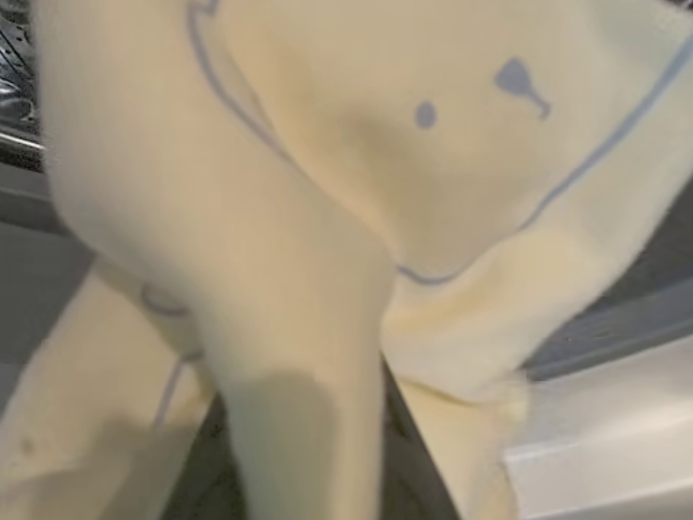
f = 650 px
- Report the depth value at the point at column 339, row 146.
[A] 2.3 inches [B] 1.6 inches [C] 3.5 inches
- C
- Report the depth value at the point at column 521, row 277.
[A] 3.7 inches [B] 7.1 inches
- A
- Report the depth value at the point at column 406, row 316.
[A] 15.2 inches [B] 3.8 inches [C] 7.6 inches
- B
- Report the depth value at the point at column 355, row 123.
[A] 3.4 inches [B] 5.8 inches
- A
- Report the depth value at the point at column 442, row 334.
[A] 35.8 inches [B] 3.8 inches [C] 8.0 inches [D] 17.0 inches
- B
- Report the depth value at the point at column 528, row 146.
[A] 2.0 inches [B] 9.5 inches [C] 5.7 inches [D] 3.4 inches
- D
